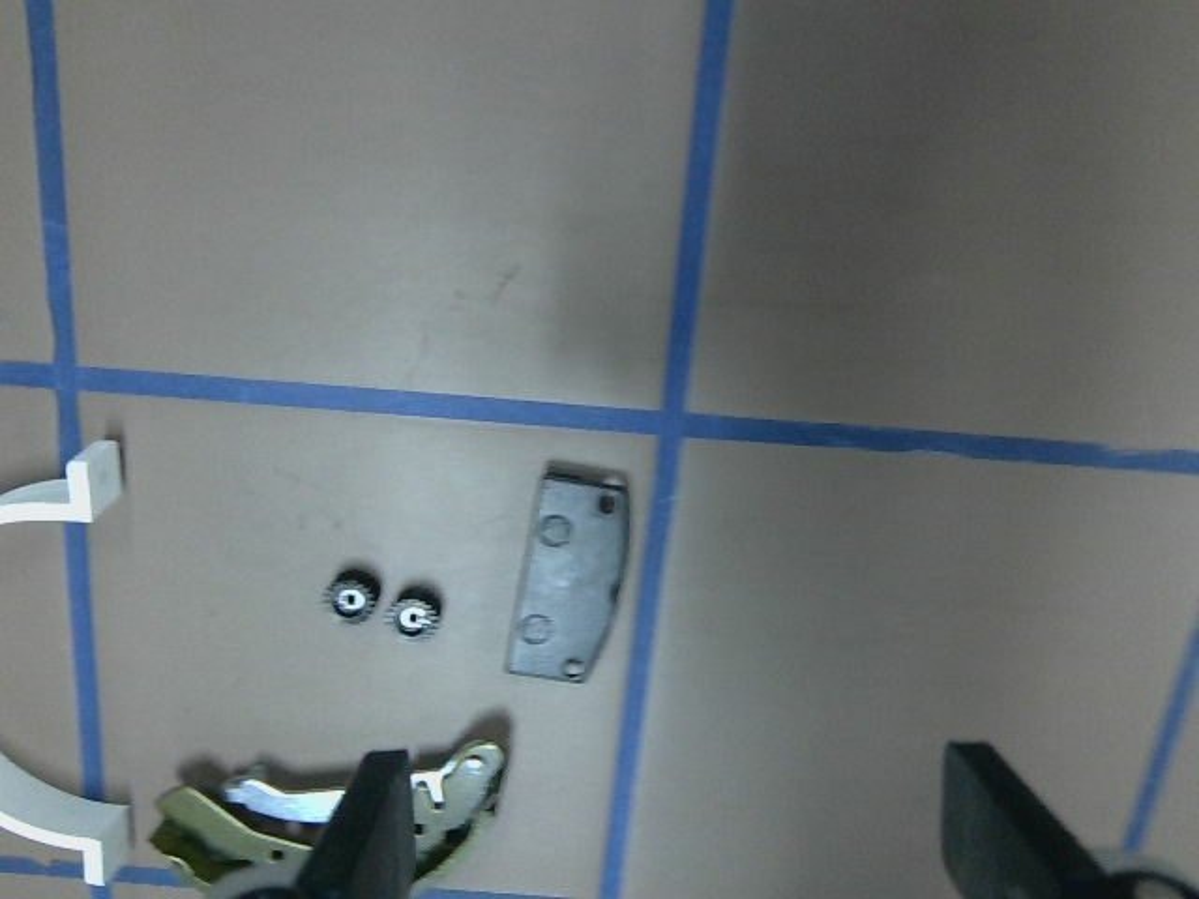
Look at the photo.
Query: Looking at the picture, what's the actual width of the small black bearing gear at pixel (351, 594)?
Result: Approximately 2 centimetres.
